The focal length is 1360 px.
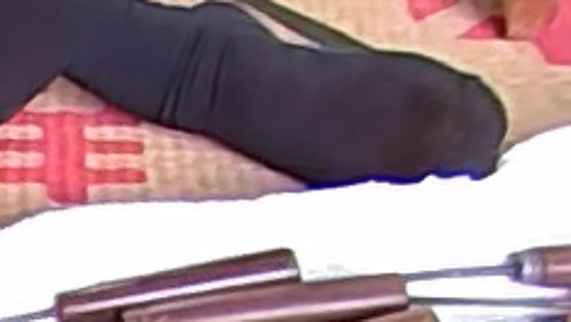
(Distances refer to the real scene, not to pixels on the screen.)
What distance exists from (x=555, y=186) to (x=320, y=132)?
115 mm

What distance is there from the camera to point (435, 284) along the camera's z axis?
605 mm

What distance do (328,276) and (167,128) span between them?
0.144 metres

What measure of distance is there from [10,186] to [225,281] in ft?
0.450

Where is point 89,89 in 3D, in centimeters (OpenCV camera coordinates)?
(-9.7, -3.6, 66.8)

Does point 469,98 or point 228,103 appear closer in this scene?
point 469,98

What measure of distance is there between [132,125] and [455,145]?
0.594ft

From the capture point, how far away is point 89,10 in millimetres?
630

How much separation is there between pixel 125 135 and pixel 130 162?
0.075 ft

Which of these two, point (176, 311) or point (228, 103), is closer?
point (176, 311)

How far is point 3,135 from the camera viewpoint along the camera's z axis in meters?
0.679

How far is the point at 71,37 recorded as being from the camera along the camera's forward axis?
62.8cm

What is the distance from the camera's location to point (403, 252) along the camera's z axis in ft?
1.963

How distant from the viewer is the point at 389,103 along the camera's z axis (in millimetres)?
630

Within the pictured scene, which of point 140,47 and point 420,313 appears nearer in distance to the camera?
point 420,313

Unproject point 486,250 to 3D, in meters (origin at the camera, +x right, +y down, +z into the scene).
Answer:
(0.087, 0.039, 0.605)

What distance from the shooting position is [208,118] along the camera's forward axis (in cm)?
67.6

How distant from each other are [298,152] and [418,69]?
0.260 ft

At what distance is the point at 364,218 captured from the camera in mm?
592

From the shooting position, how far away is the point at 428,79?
0.617m

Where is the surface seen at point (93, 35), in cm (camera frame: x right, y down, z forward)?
(-8.9, -5.9, 63.3)
